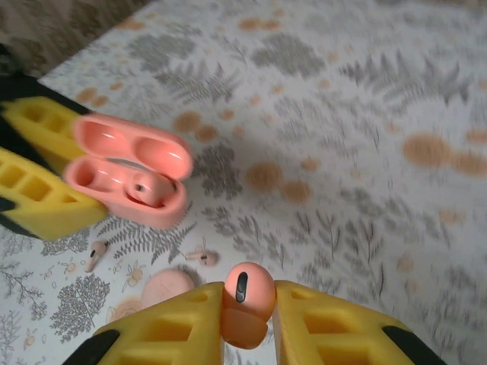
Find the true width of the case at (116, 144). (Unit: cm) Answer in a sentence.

Measured across, the case at (116, 144) comes to 5.4 cm.

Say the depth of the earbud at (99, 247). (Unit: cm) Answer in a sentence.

From where the picture was taken, the earbud at (99, 247) is about 31.2 cm away.

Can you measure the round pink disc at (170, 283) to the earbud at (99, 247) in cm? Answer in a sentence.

Between the round pink disc at (170, 283) and the earbud at (99, 247), the distance is 10.2 cm.

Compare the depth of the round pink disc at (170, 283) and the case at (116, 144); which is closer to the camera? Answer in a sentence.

Between the round pink disc at (170, 283) and the case at (116, 144), the one more in the foreground is the case.

